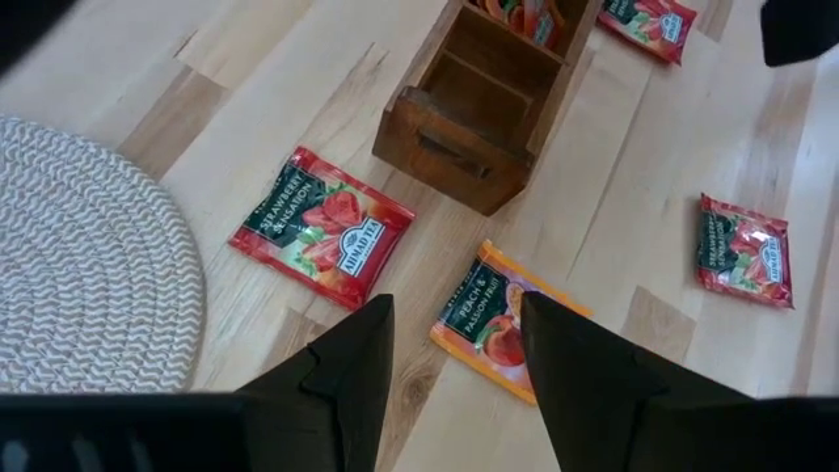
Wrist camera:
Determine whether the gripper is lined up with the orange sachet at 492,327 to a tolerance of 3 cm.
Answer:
Nope
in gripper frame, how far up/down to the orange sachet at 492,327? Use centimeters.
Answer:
The gripper should go 6.8 cm down.
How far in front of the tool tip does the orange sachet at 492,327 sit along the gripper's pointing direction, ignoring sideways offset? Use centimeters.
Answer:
Something like 10.4 cm.
